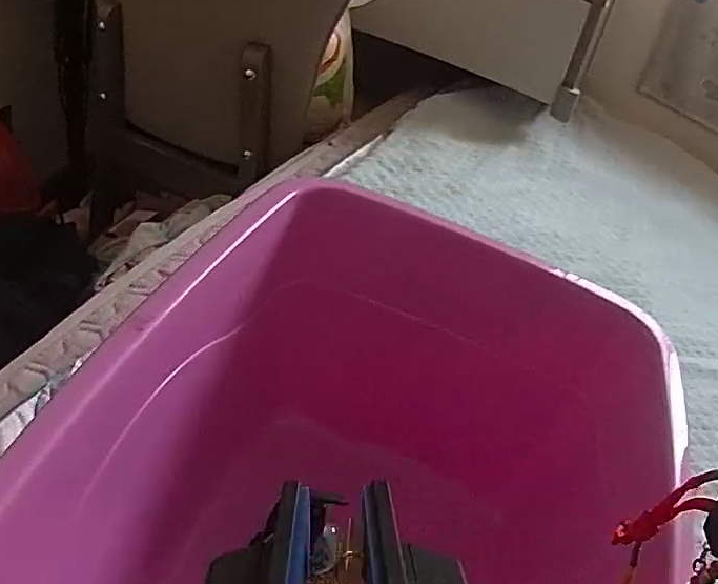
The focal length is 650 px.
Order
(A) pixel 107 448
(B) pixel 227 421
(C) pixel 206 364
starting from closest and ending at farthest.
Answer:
1. (A) pixel 107 448
2. (C) pixel 206 364
3. (B) pixel 227 421

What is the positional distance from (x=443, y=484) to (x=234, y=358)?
0.626 ft

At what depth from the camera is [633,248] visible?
0.823 metres

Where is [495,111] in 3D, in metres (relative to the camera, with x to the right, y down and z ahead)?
(0.230, -0.306, 1.042)

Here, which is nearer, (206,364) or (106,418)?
(106,418)

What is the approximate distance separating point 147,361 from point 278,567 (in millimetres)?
191

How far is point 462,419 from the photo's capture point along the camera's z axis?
43.2 centimetres

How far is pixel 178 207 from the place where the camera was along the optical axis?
1.007 meters

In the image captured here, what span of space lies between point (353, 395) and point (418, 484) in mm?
82

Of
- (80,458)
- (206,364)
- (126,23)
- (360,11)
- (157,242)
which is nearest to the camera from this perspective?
(80,458)

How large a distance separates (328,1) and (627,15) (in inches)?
31.73

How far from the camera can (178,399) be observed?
1.007ft

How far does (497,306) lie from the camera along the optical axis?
0.388 m

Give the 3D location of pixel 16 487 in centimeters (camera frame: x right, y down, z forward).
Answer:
(-11.4, 6.4, 18.6)

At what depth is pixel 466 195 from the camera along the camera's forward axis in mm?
791

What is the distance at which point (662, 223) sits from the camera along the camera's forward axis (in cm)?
91.8

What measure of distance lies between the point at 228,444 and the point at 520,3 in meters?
0.802

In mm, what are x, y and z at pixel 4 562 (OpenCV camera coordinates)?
(-122, 92, 184)

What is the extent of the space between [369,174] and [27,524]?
0.621 m

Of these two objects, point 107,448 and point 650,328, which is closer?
point 107,448

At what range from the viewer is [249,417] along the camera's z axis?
0.430m

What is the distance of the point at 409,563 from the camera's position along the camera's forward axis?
0.093 metres

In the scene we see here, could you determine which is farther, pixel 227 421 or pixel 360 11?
pixel 360 11
